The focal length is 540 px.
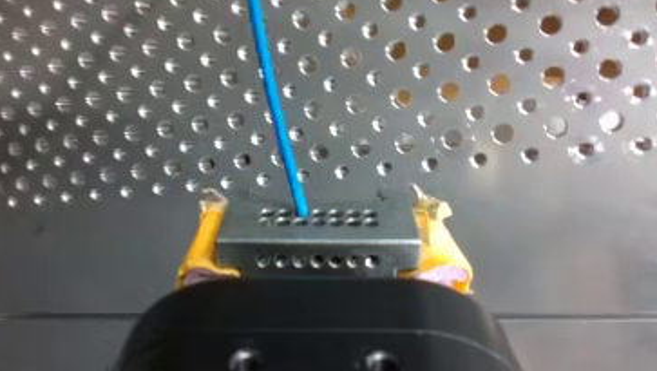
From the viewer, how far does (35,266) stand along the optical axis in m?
0.322

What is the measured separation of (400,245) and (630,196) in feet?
0.496

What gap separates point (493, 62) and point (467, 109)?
21 millimetres

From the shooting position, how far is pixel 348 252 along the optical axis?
4.31 inches

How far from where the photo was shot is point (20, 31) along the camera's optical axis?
30.0 cm

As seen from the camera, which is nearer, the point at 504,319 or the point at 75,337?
the point at 504,319

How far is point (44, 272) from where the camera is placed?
0.320 metres

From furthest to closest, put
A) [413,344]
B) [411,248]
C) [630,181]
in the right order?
[630,181] → [411,248] → [413,344]

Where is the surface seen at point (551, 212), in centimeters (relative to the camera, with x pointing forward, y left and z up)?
(22.8, -9.2, -1.1)

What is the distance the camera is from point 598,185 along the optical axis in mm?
221

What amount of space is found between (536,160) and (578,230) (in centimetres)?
3.3

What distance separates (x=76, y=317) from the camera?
0.317 meters

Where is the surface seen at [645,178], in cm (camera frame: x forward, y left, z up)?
(21.6, -12.4, 0.3)

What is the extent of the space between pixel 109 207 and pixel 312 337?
25.2 centimetres

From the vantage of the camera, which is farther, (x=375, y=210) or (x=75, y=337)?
(x=75, y=337)

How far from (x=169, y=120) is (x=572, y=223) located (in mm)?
196

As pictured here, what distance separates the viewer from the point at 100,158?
296 mm

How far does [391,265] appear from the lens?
0.362ft

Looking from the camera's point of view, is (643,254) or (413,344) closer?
(413,344)

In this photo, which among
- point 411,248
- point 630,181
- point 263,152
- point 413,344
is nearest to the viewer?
point 413,344

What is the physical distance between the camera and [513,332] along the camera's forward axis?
24.0 cm

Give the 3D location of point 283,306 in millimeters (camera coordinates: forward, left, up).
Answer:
(83, 7, -19)
